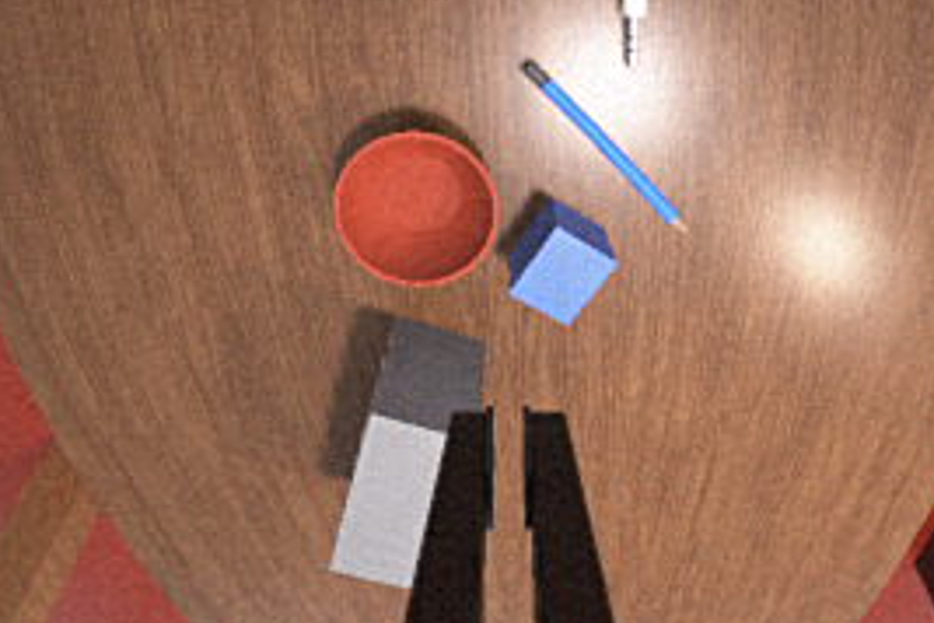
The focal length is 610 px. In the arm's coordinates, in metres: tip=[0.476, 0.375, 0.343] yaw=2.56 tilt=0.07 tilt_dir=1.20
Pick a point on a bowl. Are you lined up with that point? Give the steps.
Bowl: at (414, 208)
Going straight down, the gripper lands at: (503, 87)
Gap right in the picture ≈ -0.052 m
Gap up in the picture ≈ -0.071 m
Picture right, in the arm's axes = (cos(yaw), sin(yaw)) = (cos(2.56), sin(2.56)) = (-0.836, 0.549)
Picture up, in the arm's axes = (-sin(yaw), cos(yaw)) = (-0.549, -0.836)
Move = gap right · picture right + gap up · picture up = -0.052 · (-0.836, 0.549) + (-0.071) · (-0.549, -0.836) = (0.082, 0.031) m
New position = tip + move = (0.476, 0.375) + (0.082, 0.031) = (0.558, 0.406) m
Length of the move = √(0.082² + 0.031²) = 0.088 m
Lined up (within 0.02 m)? 0.088 ≥ 0.02, so no
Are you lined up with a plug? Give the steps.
Plug: at (634, 5)
Going straight down, the gripper lands at: (503, 87)
Gap right in the picture ≈ 0.068 m
Gap up in the picture ≈ 0.049 m
Picture right, in the arm's axes = (cos(yaw), sin(yaw)) = (cos(2.56), sin(2.56)) = (-0.836, 0.549)
Picture up, in the arm's axes = (-sin(yaw), cos(yaw)) = (-0.549, -0.836)
Move = gap right · picture right + gap up · picture up = 0.068 · (-0.836, 0.549) + 0.049 · (-0.549, -0.836) = (-0.084, -0.004) m
New position = tip + move = (0.476, 0.375) + (-0.084, -0.004) = (0.392, 0.371) m
Length of the move = √((-0.084)² + (-0.004)²) = 0.084 m
Lined up (within 0.02 m)? 0.084 ≥ 0.02, so no
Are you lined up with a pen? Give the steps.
Pen: at (599, 141)
Going straight down, the gripper lands at: (503, 87)
Gap right in the picture ≈ 0.055 m
Gap up in the picture ≈ -0.029 m
Picture right, in the arm's axes = (cos(yaw), sin(yaw)) = (cos(2.56), sin(2.56)) = (-0.836, 0.549)
Picture up, in the arm's axes = (-sin(yaw), cos(yaw)) = (-0.549, -0.836)
Move = gap right · picture right + gap up · picture up = 0.055 · (-0.836, 0.549) + (-0.029) · (-0.549, -0.836) = (-0.030, 0.054) m
New position = tip + move = (0.476, 0.375) + (-0.030, 0.054) = (0.446, 0.429) m
Length of the move = √((-0.030)² + 0.054²) = 0.062 m
Lined up (within 0.02 m)? 0.062 ≥ 0.02, so no
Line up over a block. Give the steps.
Block: at (561, 260)
Going straight down, the gripper lands at: (503, 87)
Gap right in the picture ≈ 0.032 m
Gap up in the picture ≈ -0.087 m
Picture right, in the arm's axes = (cos(yaw), sin(yaw)) = (cos(2.56), sin(2.56)) = (-0.836, 0.549)
Picture up, in the arm's axes = (-sin(yaw), cos(yaw)) = (-0.549, -0.836)
Move = gap right · picture right + gap up · picture up = 0.032 · (-0.836, 0.549) + (-0.087) · (-0.549, -0.836) = (0.021, 0.090) m
New position = tip + move = (0.476, 0.375) + (0.021, 0.090) = (0.497, 0.465) m
Length of the move = √(0.021² + 0.090²) = 0.092 m
Lined up before the move (within 0.02 m)? 0.092 ≥ 0.02, so no
